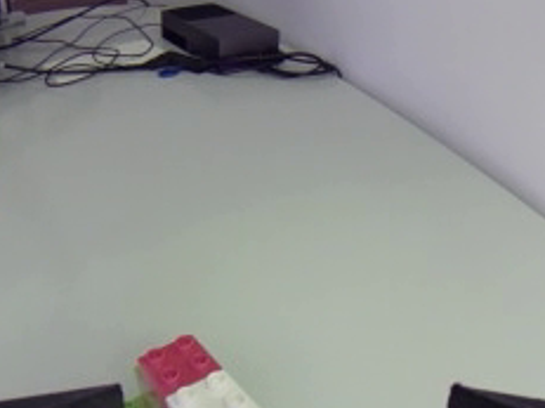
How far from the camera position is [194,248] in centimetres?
47.1

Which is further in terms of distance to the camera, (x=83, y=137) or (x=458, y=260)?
(x=83, y=137)

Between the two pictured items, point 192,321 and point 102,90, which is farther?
point 102,90

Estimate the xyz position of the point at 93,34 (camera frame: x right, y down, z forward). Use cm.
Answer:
(-36.6, -35.4, 102.4)

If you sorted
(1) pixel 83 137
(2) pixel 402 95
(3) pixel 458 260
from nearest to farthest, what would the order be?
(3) pixel 458 260 < (1) pixel 83 137 < (2) pixel 402 95

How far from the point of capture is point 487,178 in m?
0.589

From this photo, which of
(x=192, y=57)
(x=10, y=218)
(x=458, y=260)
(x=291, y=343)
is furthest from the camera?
(x=192, y=57)

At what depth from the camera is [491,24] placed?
0.545 meters

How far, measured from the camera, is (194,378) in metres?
0.231

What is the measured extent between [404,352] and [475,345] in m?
0.059

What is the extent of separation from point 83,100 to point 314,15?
1.304 ft

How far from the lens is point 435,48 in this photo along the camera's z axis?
0.638 metres

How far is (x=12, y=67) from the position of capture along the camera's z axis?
0.798 meters

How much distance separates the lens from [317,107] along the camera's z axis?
2.367 feet

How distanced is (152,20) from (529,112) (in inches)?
32.88

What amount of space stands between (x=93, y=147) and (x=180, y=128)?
4.37 inches

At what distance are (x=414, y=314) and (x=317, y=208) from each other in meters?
0.158

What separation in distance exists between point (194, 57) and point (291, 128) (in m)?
0.282

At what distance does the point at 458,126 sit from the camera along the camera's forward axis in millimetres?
635

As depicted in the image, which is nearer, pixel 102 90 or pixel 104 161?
pixel 104 161

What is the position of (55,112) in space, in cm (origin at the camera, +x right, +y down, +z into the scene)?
(-30.7, -13.5, 71.3)

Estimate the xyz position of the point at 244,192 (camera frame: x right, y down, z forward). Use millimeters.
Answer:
(-29, -12, 547)

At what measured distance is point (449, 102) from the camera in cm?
63.9
